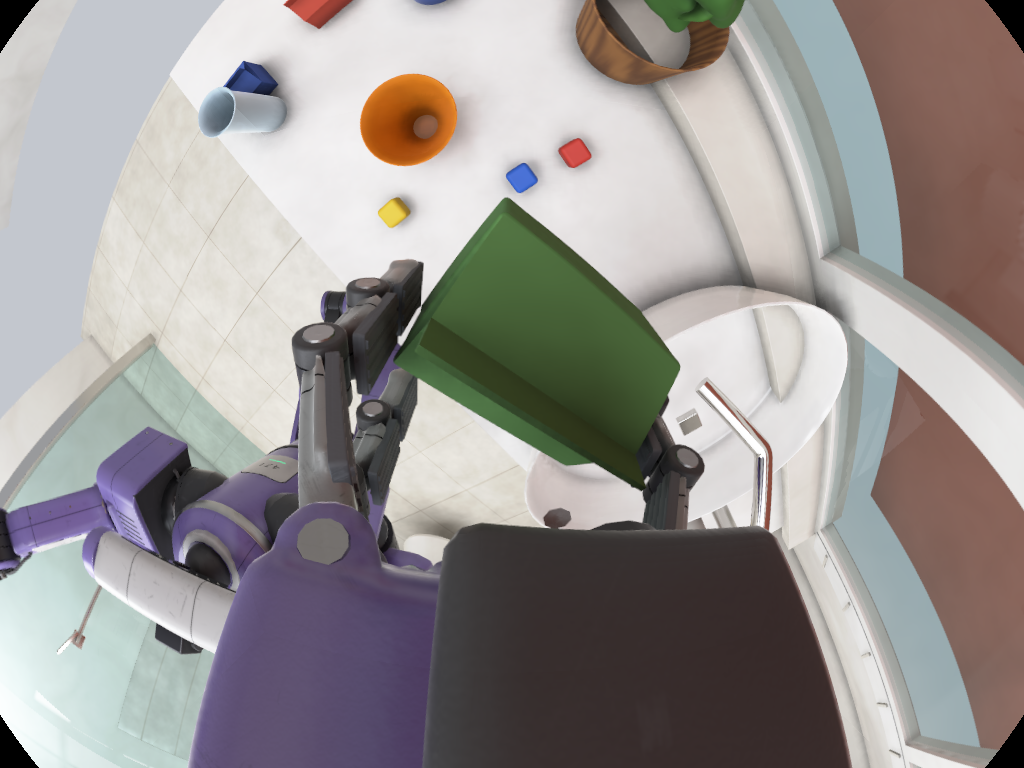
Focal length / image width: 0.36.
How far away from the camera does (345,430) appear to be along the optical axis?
63 millimetres

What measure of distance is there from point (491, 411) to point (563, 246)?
0.06 meters

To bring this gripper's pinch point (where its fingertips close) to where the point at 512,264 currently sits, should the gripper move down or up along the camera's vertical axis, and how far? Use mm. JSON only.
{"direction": "up", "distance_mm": 26}

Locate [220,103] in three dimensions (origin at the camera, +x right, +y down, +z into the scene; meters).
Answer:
(-0.380, -0.365, 0.268)

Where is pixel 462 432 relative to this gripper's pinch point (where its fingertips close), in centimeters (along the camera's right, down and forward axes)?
(-25.7, 25.8, 173.4)

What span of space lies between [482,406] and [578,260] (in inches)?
2.32

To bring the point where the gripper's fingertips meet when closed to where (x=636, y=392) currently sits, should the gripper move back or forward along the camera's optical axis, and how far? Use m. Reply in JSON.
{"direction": "back", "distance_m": 0.044}

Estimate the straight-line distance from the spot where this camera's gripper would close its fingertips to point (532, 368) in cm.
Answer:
5.7

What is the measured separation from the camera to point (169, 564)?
247mm

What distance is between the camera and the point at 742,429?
48.8cm

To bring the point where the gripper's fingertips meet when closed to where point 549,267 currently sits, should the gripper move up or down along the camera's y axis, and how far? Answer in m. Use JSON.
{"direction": "up", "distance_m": 0.026}

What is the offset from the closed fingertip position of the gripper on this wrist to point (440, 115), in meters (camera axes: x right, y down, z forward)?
(-0.089, -0.329, 0.213)

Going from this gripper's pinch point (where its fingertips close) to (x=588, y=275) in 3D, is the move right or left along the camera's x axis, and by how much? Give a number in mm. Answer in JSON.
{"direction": "right", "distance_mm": 24}

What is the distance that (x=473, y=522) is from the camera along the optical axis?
235.8 cm

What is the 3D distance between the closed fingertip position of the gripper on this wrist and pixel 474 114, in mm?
439

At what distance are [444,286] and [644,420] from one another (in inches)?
2.93

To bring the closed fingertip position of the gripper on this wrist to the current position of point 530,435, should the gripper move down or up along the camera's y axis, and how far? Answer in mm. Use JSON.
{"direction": "down", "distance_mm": 23}

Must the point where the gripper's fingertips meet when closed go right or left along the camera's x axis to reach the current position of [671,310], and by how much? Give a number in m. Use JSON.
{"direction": "right", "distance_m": 0.234}

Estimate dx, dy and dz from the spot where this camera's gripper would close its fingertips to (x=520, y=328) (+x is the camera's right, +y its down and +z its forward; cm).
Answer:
(0.2, -0.9, -6.0)

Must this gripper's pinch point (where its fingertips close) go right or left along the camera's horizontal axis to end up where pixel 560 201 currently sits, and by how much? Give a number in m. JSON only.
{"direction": "right", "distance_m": 0.069}
